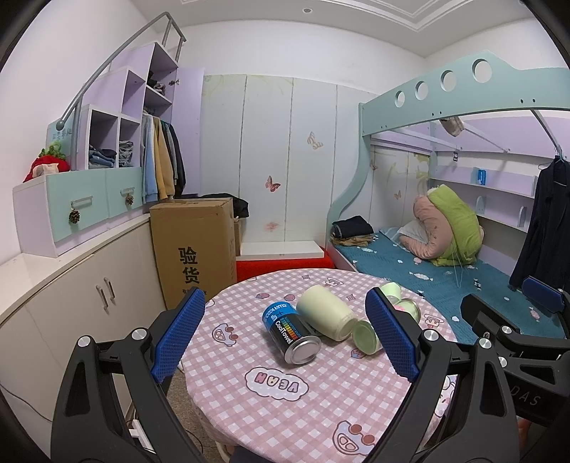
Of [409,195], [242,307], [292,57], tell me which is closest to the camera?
[242,307]

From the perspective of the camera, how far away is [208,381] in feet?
0.854

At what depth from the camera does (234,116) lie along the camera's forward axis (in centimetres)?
158.4

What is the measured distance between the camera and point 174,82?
1325 mm

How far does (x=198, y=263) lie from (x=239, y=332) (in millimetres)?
831

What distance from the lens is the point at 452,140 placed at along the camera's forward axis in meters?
1.510

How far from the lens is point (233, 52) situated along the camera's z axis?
1413mm

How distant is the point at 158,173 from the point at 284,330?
121.5 cm

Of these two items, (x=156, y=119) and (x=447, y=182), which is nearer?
(x=156, y=119)

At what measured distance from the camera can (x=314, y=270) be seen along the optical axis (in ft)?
2.183

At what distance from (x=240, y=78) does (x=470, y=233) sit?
85.80 inches

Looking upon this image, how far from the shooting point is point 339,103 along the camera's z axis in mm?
1650

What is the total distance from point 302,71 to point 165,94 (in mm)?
1185

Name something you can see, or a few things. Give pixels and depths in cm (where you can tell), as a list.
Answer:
- pink-labelled glass jar (367,336)
- round table (320,409): 22.1 cm
- pale green cup (326,311): 36.6 cm
- small green cup (390,290): 43.7 cm
- tall cardboard box (194,245): 109.1 cm

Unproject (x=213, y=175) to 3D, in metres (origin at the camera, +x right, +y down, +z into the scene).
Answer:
(-0.586, -0.444, 1.691)

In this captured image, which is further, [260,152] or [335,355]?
[260,152]

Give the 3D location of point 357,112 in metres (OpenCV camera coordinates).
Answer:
(0.650, -1.049, 1.688)

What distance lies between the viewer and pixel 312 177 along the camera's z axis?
1.804 meters
